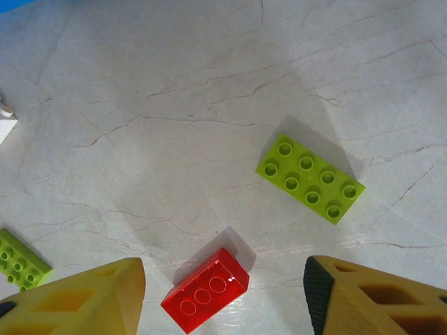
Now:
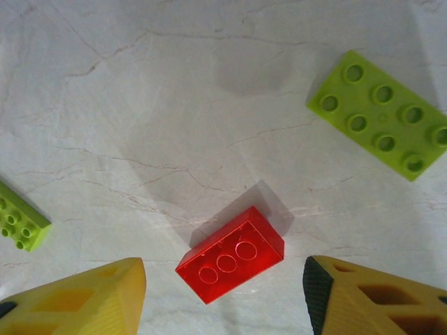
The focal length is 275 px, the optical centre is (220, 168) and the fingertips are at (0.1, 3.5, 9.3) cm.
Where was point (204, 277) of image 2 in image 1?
[185, 309]
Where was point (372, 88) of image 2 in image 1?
[298, 159]
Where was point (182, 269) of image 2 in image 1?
[166, 303]
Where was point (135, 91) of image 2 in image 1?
[128, 158]
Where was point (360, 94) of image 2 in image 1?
[291, 163]
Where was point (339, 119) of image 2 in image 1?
[278, 180]
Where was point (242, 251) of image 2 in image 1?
[214, 285]
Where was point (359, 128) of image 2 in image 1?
[292, 187]
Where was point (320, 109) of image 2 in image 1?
[264, 173]
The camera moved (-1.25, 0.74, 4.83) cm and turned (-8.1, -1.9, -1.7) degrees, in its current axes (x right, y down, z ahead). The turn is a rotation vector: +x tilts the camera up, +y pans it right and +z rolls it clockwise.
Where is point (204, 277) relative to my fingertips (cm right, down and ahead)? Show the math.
Match in image 1: (185, 309)
Lens distortion: small
With the camera's turn undone = (185, 309) rotated by (8.1, 1.9, 1.7) degrees = (193, 262)
Disparity in y = 262 − 277 = -15 px
Pixels from centre = 262 − 168 = 94 px
Depth = (focal length × move down − pixels from centre × move ahead) / disparity = (275 × 0.74 − 94 × 4.83) / (-15) = (203.5 − 454.02) / (-15) = -250.52 / (-15) = 16.7 cm
Right of the camera = (x − centre x) × depth / focal length = (204 − 220) × 16.7 / 275 = -1.0 cm
Down from the camera = (y − centre y) × depth / focal length = (277 − 168) × 16.7 / 275 = 6.6 cm
Offset = (right, down, depth) − fingertips = (-1.0, 6.6, 16.7) − (0.1, 3.5, 9.3) = (-1.1, 3.1, 7.4) cm
Would the fingertips close on that exact spot? no
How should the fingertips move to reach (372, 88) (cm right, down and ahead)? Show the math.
Match in image 1: (298, 159)
Lens distortion: small
With the camera's turn undone = (298, 159) rotated by (8.1, 1.9, 1.7) degrees = (310, 122)
Disparity in x = 310 − 372 = -62 px
Pixels from centre = 310 − 220 = 90 px
Depth = (focal length × move right − pixels from centre × move ahead) / disparity = (275 × (-1.25) − 90 × 4.83) / (-62) = (-343.75 − 434.7) / (-62) = -778.45 / (-62) = 12.6 cm
Right of the camera = (x − centre x) × depth / focal length = (372 − 220) × 12.6 / 275 = 7.0 cm
Down from the camera = (y − centre y) × depth / focal length = (88 − 168) × 12.6 / 275 = -3.7 cm
Offset = (right, down, depth) − fingertips = (7.0, -3.7, 12.6) − (0.1, 3.5, 9.3) = (6.9, -7.2, 3.3) cm
Would the fingertips close on that exact spot? no
